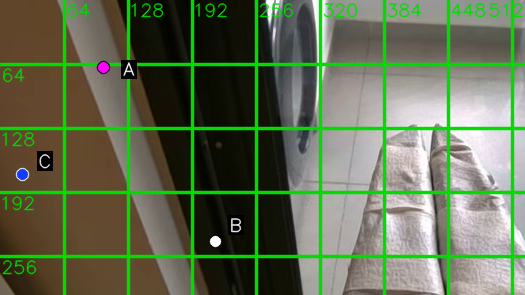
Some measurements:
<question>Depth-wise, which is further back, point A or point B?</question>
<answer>Point B</answer>
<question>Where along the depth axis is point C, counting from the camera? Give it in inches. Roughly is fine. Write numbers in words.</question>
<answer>Twenty-five inches</answer>
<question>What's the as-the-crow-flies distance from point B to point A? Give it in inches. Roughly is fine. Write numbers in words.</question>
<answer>Twelve inches</answer>
